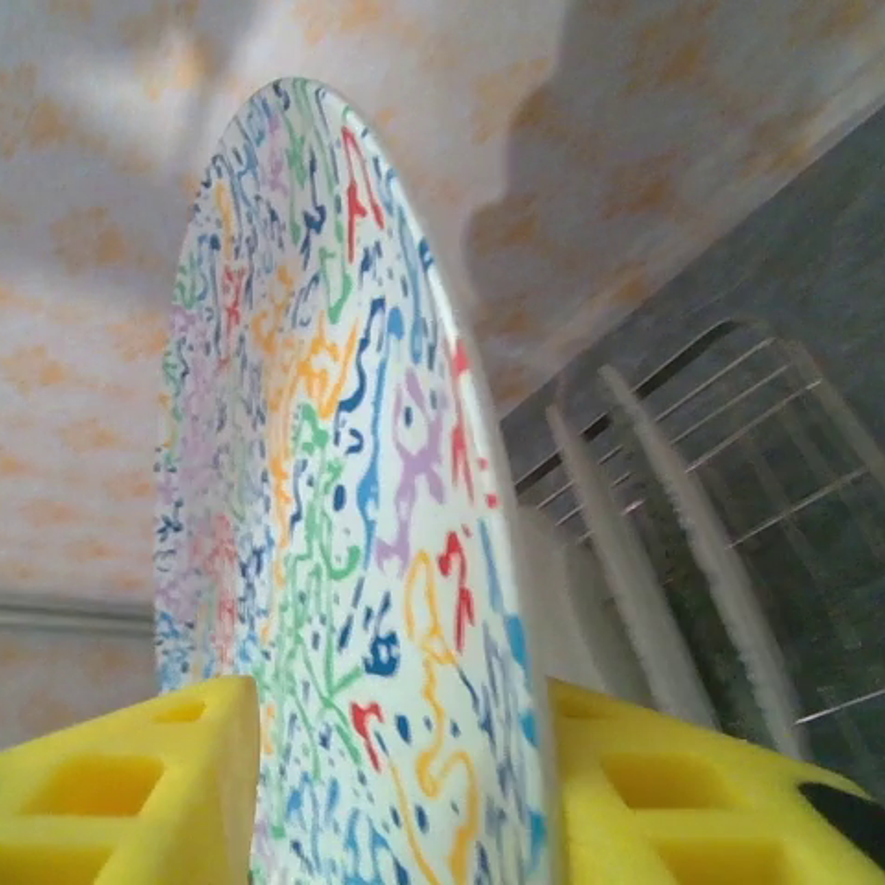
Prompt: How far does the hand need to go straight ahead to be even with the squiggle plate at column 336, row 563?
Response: 4.0 cm

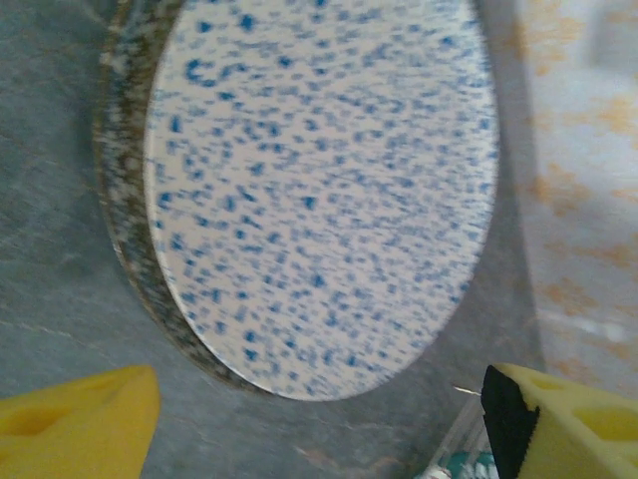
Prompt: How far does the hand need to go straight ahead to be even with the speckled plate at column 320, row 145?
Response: 12.6 cm

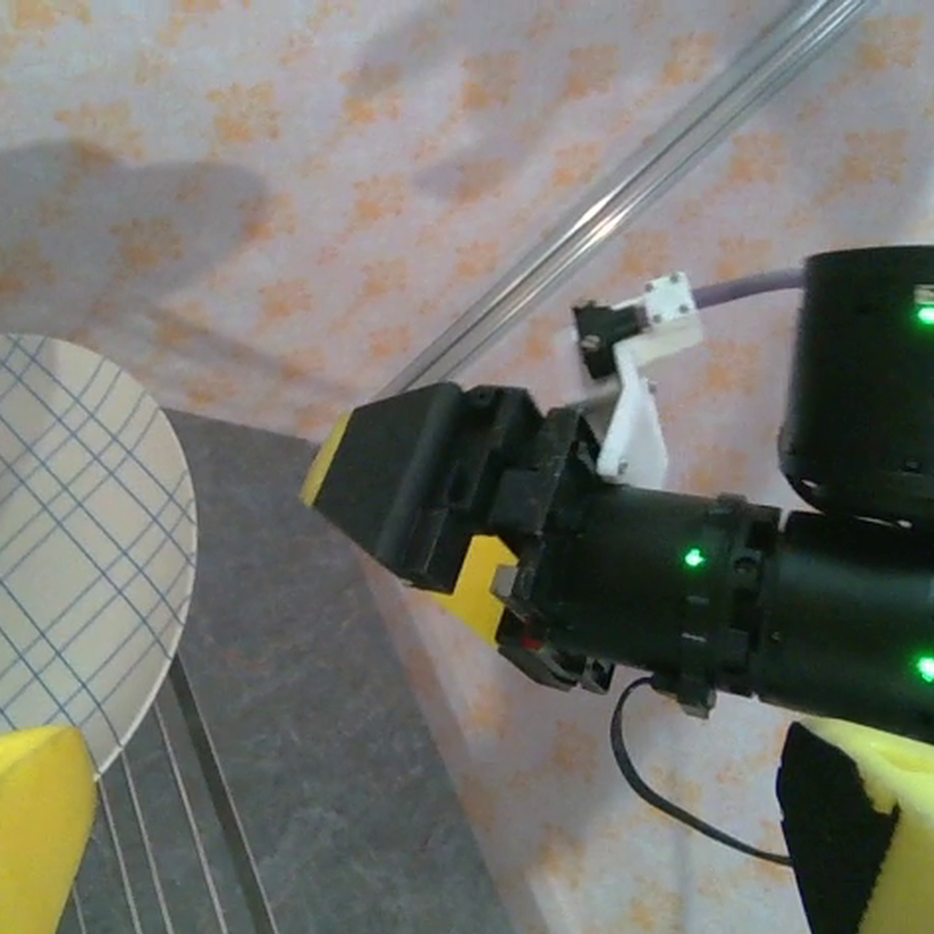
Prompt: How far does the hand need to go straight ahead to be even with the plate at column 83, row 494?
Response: 24.3 cm

